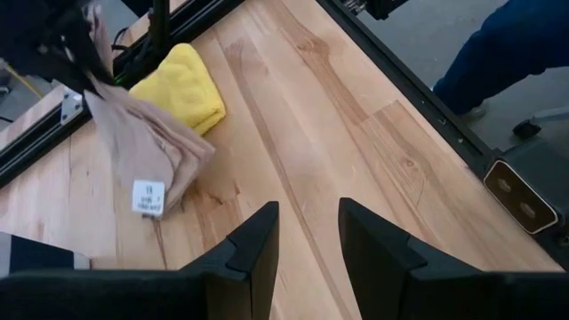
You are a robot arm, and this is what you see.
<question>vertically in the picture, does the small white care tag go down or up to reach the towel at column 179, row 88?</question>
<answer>up</answer>
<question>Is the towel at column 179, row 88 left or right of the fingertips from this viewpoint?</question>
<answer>left</answer>
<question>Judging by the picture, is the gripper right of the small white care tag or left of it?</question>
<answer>right</answer>
